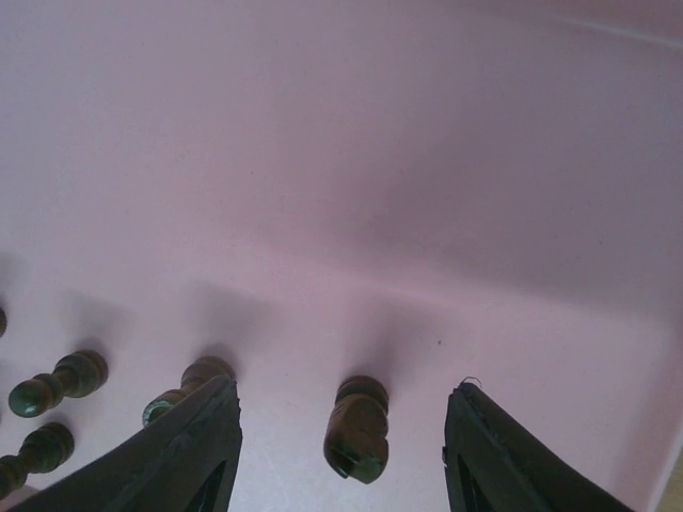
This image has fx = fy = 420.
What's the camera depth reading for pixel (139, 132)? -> 13.6cm
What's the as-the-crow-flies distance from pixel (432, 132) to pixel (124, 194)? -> 10.2cm
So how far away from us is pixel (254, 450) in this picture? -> 14.2cm
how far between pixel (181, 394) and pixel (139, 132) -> 8.4cm
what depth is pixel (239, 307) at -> 13.8cm
